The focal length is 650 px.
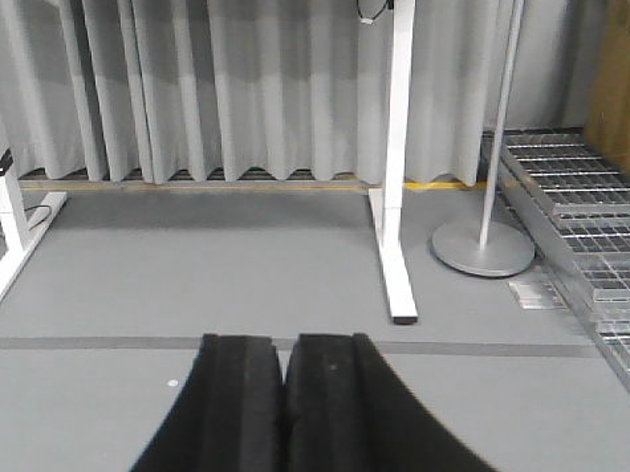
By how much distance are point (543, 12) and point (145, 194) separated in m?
1.395

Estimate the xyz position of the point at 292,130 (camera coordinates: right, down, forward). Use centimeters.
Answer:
(-7.5, -35.0, 216.4)

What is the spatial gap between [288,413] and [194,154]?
2129 mm

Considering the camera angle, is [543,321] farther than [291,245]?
No

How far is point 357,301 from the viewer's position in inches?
65.98

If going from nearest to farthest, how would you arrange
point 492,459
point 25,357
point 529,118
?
1. point 492,459
2. point 25,357
3. point 529,118

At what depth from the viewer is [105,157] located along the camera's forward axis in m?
2.211

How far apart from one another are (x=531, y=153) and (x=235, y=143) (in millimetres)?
938

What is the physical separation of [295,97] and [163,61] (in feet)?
1.400

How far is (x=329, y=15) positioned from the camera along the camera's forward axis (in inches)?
76.34

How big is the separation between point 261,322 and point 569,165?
41.36 inches

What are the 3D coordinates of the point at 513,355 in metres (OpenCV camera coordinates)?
(0.436, 0.264, 1.490)

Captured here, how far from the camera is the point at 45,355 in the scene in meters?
1.481

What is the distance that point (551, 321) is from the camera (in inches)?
62.58

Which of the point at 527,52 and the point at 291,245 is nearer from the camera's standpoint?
the point at 291,245

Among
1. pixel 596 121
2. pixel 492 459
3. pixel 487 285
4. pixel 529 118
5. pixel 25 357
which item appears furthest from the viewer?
pixel 529 118

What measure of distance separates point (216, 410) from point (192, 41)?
202.5cm

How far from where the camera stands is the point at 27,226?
1.875 metres

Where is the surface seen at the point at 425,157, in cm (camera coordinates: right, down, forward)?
(35.9, -25.9, 216.4)

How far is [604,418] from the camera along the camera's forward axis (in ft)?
4.369

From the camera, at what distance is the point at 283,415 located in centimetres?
9.9

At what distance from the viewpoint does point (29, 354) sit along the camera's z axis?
1486 mm

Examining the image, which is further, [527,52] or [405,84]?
[527,52]
